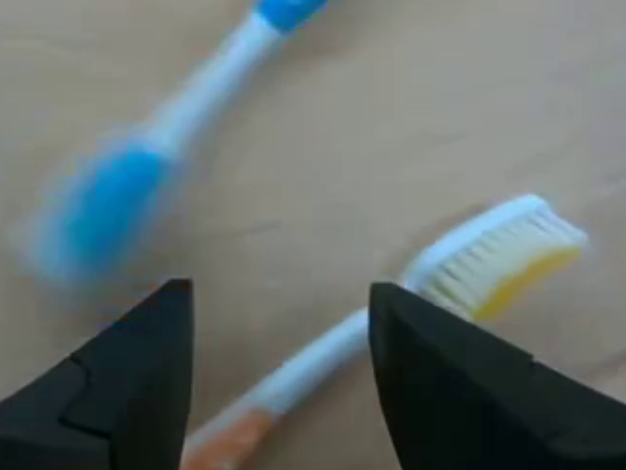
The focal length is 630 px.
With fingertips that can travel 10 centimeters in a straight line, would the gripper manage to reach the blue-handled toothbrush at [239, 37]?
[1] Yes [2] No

[1] Yes

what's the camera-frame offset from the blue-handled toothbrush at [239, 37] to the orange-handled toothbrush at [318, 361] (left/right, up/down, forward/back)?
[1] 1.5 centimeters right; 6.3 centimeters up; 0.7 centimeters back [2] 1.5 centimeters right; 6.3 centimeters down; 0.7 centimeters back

[2] 1.5 centimeters right; 6.3 centimeters down; 0.7 centimeters back

